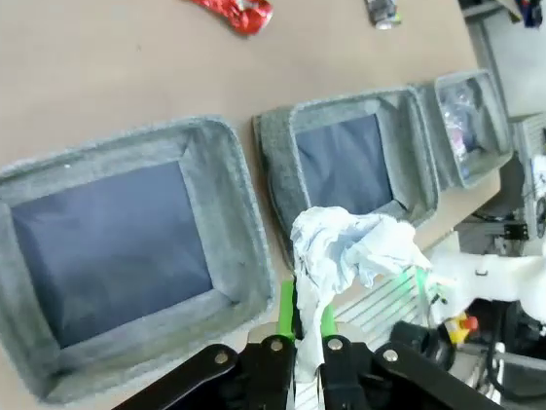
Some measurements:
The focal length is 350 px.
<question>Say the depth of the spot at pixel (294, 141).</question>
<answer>The spot at pixel (294, 141) sits about 384 mm away.</answer>
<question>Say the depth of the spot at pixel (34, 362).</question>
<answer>The spot at pixel (34, 362) sits about 288 mm away.</answer>
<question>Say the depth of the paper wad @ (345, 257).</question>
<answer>The paper wad @ (345, 257) sits about 133 mm away.</answer>
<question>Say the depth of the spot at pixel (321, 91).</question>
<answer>The spot at pixel (321, 91) sits about 520 mm away.</answer>
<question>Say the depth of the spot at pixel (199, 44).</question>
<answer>The spot at pixel (199, 44) sits about 416 mm away.</answer>
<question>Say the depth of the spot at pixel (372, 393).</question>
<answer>The spot at pixel (372, 393) sits about 96 mm away.</answer>
